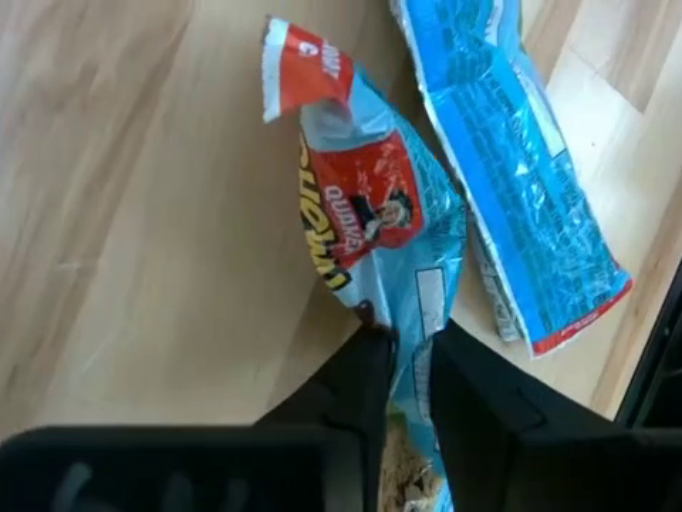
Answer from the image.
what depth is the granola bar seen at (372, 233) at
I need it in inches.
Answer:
around 3.6 inches
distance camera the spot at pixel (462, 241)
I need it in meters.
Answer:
around 0.097 meters
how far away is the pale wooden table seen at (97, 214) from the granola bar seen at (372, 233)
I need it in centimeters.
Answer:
around 5.3 centimeters
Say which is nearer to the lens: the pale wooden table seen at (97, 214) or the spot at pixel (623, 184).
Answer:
the pale wooden table seen at (97, 214)
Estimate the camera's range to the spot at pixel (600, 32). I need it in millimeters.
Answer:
around 131 millimeters
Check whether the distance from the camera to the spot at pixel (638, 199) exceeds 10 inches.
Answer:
no
